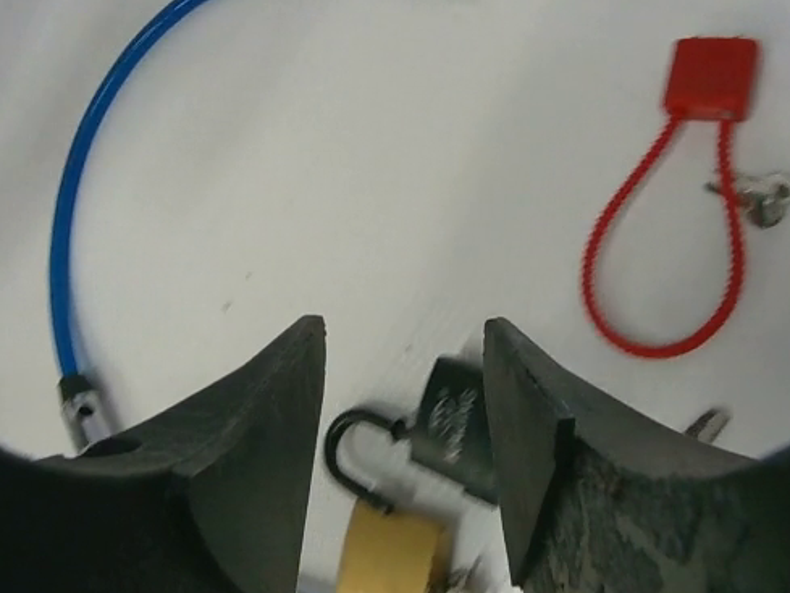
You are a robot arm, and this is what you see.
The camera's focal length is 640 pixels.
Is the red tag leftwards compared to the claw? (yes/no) No
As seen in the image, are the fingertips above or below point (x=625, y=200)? In the image, the fingertips are below point (x=625, y=200).
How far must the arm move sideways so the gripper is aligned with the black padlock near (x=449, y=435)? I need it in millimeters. From here, 20 millimetres right.
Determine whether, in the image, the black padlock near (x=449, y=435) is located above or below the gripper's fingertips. The black padlock near (x=449, y=435) appears below the gripper's fingertips in the image.
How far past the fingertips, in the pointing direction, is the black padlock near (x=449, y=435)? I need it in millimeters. The black padlock near (x=449, y=435) is 36 millimetres ahead.
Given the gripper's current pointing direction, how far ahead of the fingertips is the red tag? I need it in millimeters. That'd be 144 millimetres.
